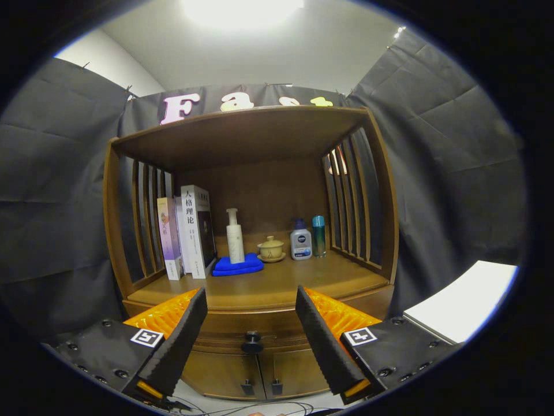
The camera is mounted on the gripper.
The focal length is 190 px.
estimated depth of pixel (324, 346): 6.9 centimetres
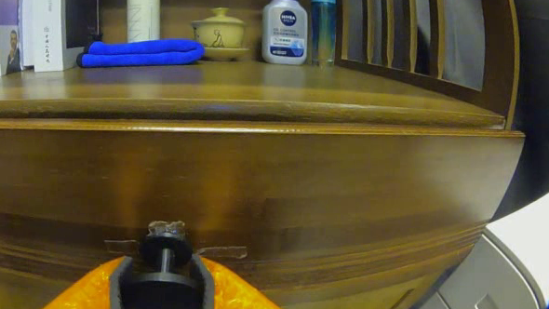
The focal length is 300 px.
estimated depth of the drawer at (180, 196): 14.5 centimetres
